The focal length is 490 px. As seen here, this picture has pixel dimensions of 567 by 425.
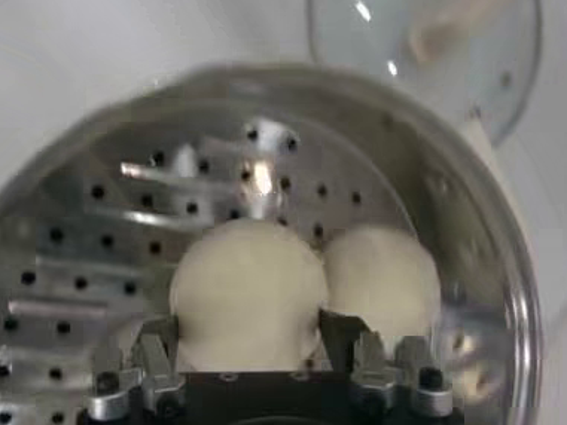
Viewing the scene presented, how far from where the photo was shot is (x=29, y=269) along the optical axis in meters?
0.223

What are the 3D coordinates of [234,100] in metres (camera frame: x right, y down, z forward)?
(-0.026, -0.059, 0.258)

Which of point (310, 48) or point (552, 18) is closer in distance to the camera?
point (310, 48)

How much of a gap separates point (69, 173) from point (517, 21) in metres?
0.519

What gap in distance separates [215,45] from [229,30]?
1.9 centimetres

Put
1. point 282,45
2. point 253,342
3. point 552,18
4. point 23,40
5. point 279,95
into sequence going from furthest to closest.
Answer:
point 552,18
point 282,45
point 23,40
point 279,95
point 253,342

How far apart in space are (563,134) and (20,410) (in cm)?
61.8

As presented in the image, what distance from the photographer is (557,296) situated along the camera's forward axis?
0.614m

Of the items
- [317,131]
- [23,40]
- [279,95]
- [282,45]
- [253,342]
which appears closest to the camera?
[253,342]

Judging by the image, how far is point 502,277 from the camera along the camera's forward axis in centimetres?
27.6

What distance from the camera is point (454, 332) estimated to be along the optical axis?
0.308m

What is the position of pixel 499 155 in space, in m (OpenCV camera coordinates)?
(0.233, -0.062, 0.561)

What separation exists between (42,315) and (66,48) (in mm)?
227

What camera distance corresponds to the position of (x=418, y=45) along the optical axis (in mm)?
484

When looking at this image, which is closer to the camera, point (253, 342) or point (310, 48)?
point (253, 342)

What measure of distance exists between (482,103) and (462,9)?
127mm

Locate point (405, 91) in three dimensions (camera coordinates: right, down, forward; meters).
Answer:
(0.119, -0.120, 0.502)

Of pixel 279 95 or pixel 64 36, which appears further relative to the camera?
pixel 64 36

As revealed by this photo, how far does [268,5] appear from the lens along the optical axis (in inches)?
17.09

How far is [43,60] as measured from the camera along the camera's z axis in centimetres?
35.4

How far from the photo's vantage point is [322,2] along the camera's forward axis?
457mm

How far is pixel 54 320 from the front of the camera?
0.230 meters
